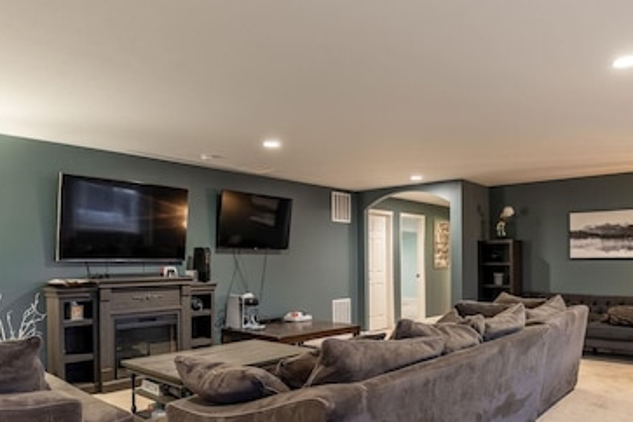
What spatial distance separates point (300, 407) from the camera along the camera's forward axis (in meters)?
1.69

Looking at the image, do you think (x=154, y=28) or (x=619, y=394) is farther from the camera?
(x=619, y=394)

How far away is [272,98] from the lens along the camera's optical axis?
358 centimetres

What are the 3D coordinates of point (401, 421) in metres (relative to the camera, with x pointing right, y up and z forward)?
(0.34, -0.85, 1.98)

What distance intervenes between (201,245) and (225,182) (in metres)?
0.87

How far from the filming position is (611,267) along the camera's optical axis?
6.76 meters

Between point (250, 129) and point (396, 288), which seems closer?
point (250, 129)

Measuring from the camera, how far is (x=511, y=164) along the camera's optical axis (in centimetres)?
610

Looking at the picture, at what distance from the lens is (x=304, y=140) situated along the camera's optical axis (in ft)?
15.7

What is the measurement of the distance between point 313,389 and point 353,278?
638 cm

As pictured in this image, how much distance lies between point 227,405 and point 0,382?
3.73 feet

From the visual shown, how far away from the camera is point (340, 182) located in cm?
730

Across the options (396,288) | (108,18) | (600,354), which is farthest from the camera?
(396,288)

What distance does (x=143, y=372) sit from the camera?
3162 mm

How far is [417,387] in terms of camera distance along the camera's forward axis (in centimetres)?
206

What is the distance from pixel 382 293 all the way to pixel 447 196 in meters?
2.53

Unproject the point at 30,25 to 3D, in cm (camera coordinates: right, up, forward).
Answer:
(-135, 86, 246)

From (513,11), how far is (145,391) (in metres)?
3.14

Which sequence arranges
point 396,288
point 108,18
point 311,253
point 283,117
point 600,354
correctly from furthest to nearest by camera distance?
point 396,288
point 311,253
point 600,354
point 283,117
point 108,18

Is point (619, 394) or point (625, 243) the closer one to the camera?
point (619, 394)

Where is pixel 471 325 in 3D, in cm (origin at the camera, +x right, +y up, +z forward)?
(90, -67, 292)

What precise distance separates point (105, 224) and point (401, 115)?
9.94 feet

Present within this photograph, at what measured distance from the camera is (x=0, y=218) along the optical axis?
446cm
